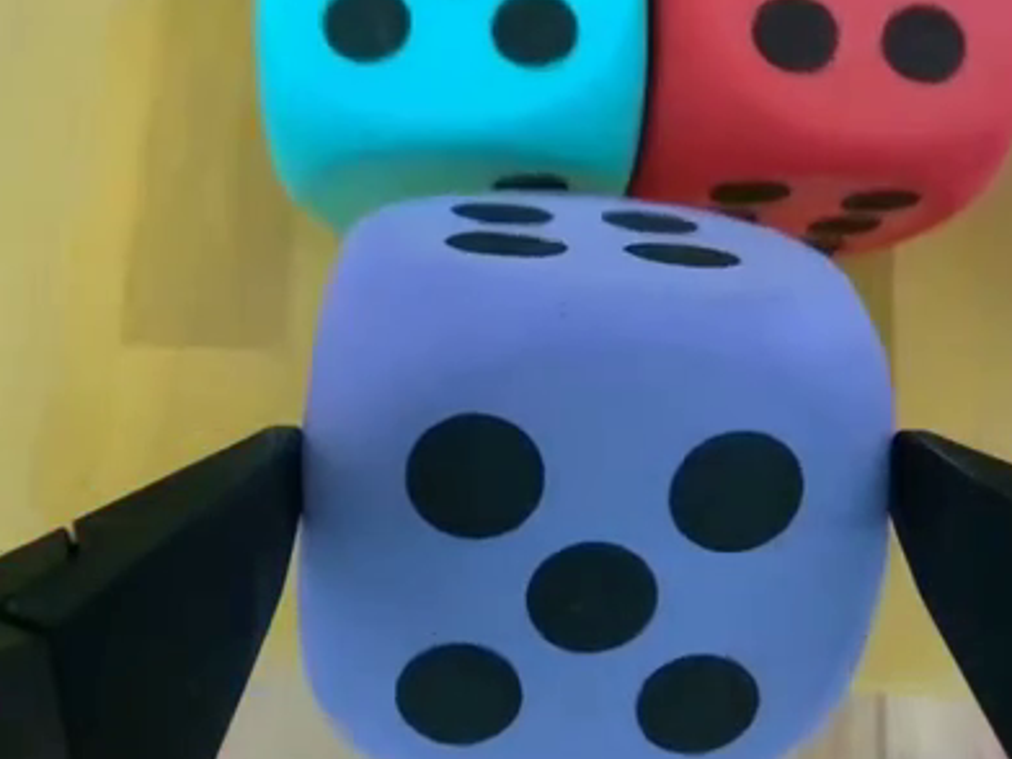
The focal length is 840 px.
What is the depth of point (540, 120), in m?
0.16
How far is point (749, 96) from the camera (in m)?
0.16
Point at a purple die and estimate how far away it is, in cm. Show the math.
Location: (602, 391)
Opposite edges: (306, 480), (884, 500)
Size in the image = √((884 - 306)² + (500 - 480)²) = 578 px
Physical size ≈ 7.1 cm
Distance from the camera = focal length · physical size / size in the image = 840 · 7.1 / 578 = 10.3 cm
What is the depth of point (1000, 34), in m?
0.17
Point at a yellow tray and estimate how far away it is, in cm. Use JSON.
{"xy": [81, 272], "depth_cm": 23.3}
